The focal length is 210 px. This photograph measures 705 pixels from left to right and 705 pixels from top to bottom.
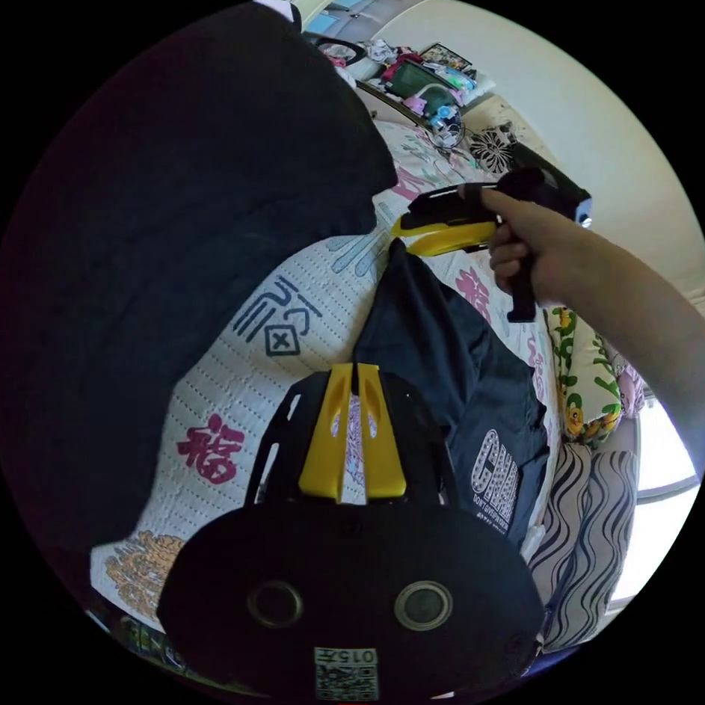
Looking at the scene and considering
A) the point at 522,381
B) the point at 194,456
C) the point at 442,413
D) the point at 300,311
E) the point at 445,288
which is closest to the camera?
the point at 194,456

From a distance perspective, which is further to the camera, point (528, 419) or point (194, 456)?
point (528, 419)

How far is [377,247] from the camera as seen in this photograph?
0.262 m

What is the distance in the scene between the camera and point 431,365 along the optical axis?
0.242 metres

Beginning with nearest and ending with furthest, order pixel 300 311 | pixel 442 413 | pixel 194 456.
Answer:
1. pixel 194 456
2. pixel 300 311
3. pixel 442 413

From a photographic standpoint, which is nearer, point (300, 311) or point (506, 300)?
point (300, 311)

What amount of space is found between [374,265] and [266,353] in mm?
170

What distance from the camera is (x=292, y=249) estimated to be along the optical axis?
0.624 feet

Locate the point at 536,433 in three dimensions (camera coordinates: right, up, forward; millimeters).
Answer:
(516, -221, 424)

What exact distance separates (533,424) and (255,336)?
0.656 meters

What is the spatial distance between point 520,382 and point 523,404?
5.9 centimetres

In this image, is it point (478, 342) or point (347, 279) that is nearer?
point (347, 279)

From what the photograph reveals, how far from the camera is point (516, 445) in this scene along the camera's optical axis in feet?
1.139

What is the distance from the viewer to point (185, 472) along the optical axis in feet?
0.375

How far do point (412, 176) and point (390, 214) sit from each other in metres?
0.228

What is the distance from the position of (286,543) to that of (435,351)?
24.7cm

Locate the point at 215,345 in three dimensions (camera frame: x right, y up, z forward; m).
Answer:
(-0.109, 0.006, 0.146)

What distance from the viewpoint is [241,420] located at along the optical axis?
14.4 cm

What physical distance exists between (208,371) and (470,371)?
1.006ft

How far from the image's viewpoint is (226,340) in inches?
5.94

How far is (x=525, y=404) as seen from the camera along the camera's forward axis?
0.388 metres

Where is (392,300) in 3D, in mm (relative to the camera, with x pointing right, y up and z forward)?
(48, 63, 244)

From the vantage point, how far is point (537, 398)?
18.62 inches
